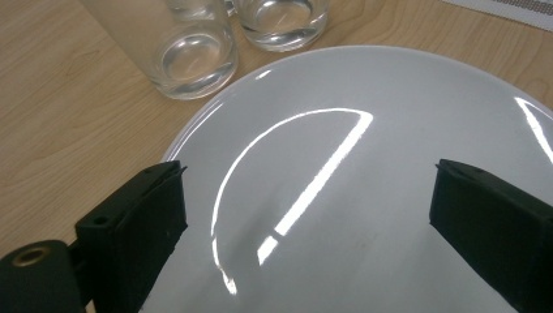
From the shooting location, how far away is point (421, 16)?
19.8 cm

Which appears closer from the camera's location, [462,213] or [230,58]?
[462,213]

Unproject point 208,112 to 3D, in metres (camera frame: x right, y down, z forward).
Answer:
(-0.038, -0.024, 0.154)

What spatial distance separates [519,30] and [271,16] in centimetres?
16.2

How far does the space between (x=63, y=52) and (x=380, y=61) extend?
0.821 ft

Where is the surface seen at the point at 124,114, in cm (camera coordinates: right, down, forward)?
(-10.5, -2.9, 19.4)

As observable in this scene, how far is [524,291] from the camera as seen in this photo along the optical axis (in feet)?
0.213

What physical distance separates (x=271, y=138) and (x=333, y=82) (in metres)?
0.048

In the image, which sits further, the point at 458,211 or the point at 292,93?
the point at 292,93

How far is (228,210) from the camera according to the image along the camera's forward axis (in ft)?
0.466

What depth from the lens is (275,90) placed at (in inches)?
6.35

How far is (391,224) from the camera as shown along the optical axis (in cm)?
13.0

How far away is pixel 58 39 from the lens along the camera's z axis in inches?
9.57

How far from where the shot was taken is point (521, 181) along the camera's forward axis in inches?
5.00

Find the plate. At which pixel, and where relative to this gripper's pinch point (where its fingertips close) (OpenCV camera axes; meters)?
(365,157), offset (0.036, -0.007, 0.033)

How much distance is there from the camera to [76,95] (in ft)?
0.684

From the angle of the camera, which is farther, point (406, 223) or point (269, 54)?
point (269, 54)

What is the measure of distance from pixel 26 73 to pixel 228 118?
0.197 metres
